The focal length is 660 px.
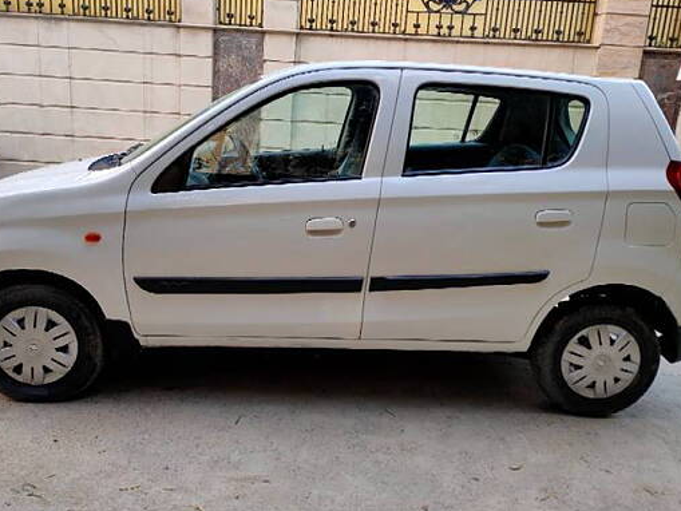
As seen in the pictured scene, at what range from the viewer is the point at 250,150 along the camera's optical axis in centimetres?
339

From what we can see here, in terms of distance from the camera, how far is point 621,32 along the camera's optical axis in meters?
9.17

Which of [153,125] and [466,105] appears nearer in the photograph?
[466,105]

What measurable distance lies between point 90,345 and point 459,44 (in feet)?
24.0

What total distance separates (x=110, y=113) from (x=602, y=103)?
7.58 metres

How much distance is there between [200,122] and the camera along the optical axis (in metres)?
3.30

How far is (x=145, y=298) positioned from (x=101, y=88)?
22.3ft

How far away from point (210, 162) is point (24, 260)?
105cm

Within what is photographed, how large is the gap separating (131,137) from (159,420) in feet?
22.6

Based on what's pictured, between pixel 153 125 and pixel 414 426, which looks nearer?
pixel 414 426

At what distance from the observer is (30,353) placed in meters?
3.39

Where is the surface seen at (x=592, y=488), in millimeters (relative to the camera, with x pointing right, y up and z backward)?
(1128, -1048, -3047)

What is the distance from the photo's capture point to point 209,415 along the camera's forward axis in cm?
346

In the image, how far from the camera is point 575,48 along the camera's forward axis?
930 centimetres

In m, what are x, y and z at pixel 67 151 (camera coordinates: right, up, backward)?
(-3.98, 1.51, -9.40)

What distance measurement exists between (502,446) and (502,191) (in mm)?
1269

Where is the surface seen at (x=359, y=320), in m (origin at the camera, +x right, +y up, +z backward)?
(0.10, -0.33, -3.42)

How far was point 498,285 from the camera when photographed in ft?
11.3

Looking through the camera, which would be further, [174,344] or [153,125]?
[153,125]

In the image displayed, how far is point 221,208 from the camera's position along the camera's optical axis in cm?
325

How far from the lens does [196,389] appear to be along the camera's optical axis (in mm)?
3737
